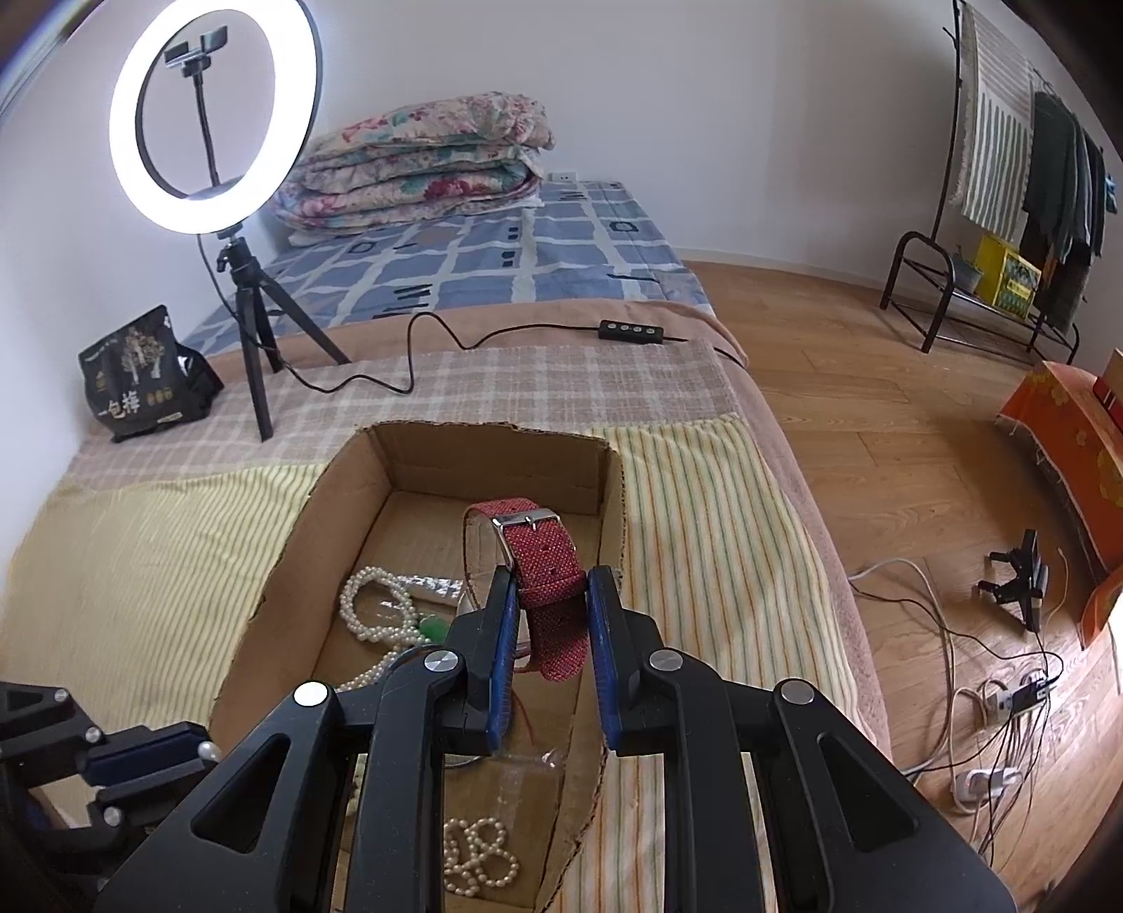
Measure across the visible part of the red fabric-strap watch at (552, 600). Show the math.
Physical span: about 5.5 cm
Opposite edges: (508, 498), (581, 668)
Span in the image = sqrt((581 - 508)^2 + (668 - 498)^2) = 185 px
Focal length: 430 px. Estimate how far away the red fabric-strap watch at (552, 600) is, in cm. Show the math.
Distance = focal length * physical span / span in the image = 430 * 5.5 / 185 = 12.8 cm
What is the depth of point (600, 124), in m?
1.10
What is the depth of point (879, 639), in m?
0.49
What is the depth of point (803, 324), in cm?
112.7
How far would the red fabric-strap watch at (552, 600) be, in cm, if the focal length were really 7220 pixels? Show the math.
Distance = focal length * physical span / span in the image = 7220 * 5.5 / 185 = 214.6 cm
